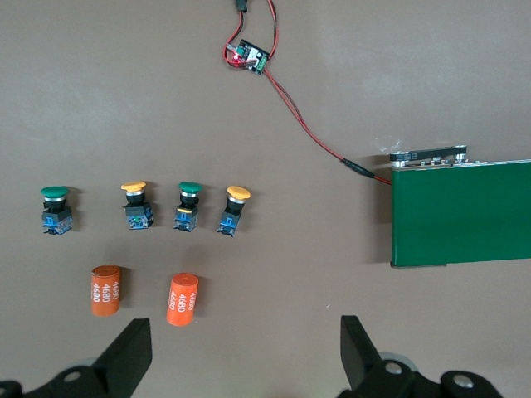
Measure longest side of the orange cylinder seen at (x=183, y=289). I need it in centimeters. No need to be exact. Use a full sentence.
The longest measurement of the orange cylinder seen at (x=183, y=289) is around 9 cm.
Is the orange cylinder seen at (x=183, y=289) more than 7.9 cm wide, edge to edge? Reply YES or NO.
NO
